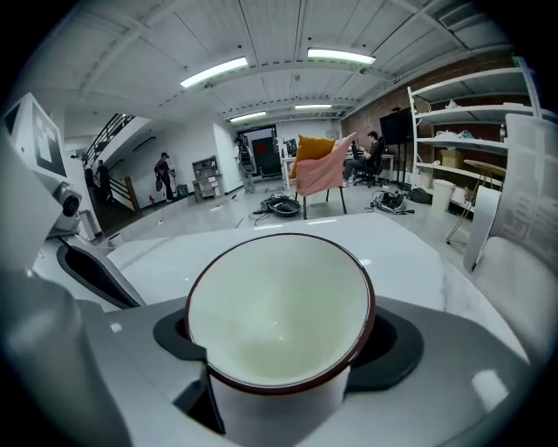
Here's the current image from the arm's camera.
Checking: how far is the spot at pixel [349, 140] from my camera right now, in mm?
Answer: Around 1079 mm
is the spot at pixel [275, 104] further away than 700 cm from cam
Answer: No
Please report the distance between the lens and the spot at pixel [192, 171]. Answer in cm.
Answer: Around 373.2 cm
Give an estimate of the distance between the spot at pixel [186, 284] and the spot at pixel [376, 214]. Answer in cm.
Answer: Around 44.2 cm
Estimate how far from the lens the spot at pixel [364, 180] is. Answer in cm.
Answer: Around 287.0 cm
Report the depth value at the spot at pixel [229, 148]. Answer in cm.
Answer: Around 439.0 cm
